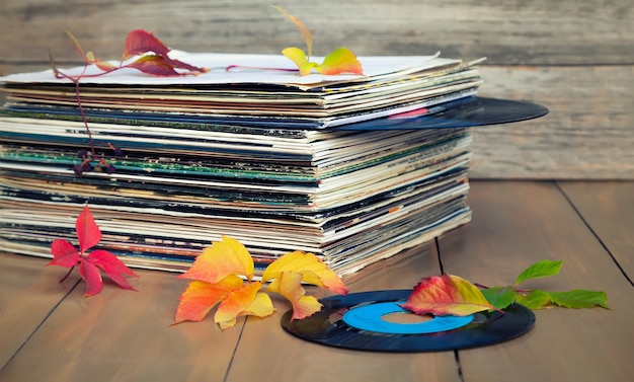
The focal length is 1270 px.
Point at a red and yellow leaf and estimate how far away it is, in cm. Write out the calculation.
Pixel: (447, 297)
Endpoints: (409, 296), (494, 308)
Span in the image = √((494 − 409)² + (308 − 296)²) = 86 px
True span ≈ 6.1 cm
Distance from the camera = focal length × true span / span in the image = 1270 × 6.1 / 86 = 90.1 cm
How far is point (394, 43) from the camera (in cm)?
132.3
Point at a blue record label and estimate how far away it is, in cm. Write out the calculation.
Pixel: (388, 327)
Endpoints: (343, 316), (470, 322)
Span in the image = √((470 − 343)² + (322 − 316)²) = 127 px
True span ≈ 8.9 cm
Distance from the camera = focal length × true span / span in the image = 1270 × 8.9 / 127 = 89.0 cm
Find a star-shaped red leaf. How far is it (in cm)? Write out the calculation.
Pixel: (91, 258)
Endpoints: (62, 239), (133, 290)
Span in the image = √((133 − 62)² + (290 − 239)²) = 87 px
True span ≈ 6.7 cm
Distance from the camera = focal length × true span / span in the image = 1270 × 6.7 / 87 = 97.8 cm
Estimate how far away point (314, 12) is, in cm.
132.1
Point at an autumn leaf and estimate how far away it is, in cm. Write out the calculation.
Pixel: (248, 295)
Endpoints: (181, 295), (339, 279)
Span in the image = √((339 − 181)² + (295 − 279)²) = 159 px
True span ≈ 11.6 cm
Distance from the camera = focal length × true span / span in the image = 1270 × 11.6 / 159 = 92.7 cm
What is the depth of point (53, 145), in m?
1.03
